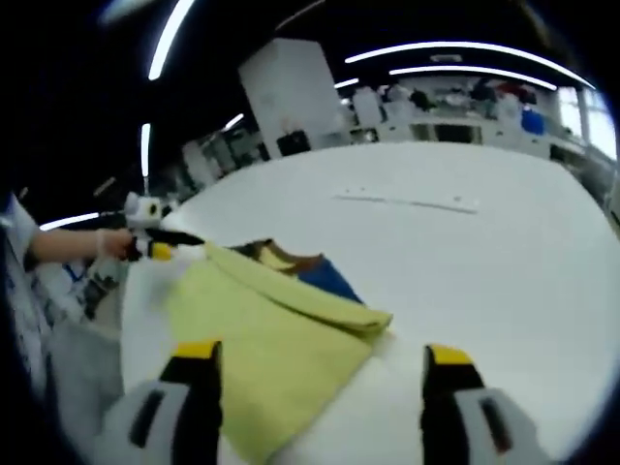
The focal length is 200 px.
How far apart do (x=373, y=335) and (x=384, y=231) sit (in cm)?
16.7

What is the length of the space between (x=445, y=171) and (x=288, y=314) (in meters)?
0.47

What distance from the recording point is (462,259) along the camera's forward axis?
0.20 metres

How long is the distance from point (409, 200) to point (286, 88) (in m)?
2.79

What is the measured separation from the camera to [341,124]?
221.2 cm

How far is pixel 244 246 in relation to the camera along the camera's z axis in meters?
0.36

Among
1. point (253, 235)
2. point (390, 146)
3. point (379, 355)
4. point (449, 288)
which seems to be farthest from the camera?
point (390, 146)

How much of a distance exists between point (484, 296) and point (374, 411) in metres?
0.15

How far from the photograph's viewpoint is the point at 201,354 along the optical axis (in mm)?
85

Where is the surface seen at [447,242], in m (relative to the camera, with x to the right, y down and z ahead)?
(0.164, -0.010, 0.227)

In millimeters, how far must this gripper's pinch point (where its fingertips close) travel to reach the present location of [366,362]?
50

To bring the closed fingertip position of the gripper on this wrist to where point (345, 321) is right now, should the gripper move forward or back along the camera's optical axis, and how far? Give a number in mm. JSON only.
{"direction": "forward", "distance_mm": 44}

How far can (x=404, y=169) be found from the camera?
1.579 feet

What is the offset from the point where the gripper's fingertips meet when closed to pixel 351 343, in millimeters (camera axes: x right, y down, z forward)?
(16, 24, 33)

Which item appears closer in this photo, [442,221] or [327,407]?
[327,407]

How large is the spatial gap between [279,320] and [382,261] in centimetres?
13.8

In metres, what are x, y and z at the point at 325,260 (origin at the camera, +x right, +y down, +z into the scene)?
(0.008, 0.012, 0.259)

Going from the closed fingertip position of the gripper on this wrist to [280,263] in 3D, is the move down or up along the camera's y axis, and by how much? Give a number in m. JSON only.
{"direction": "up", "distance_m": 0.036}

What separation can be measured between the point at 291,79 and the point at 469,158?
2756mm

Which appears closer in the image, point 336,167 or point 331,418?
point 331,418

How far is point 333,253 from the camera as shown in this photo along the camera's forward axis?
0.28m

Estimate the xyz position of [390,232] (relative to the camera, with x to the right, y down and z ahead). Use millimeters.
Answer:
(103, -27, 281)

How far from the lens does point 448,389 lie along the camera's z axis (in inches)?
2.19

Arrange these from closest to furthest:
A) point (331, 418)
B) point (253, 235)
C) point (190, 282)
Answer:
point (331, 418) < point (190, 282) < point (253, 235)

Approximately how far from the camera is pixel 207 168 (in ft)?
14.48

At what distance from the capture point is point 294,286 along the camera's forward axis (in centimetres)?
23.3

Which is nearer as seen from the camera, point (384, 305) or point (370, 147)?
point (384, 305)
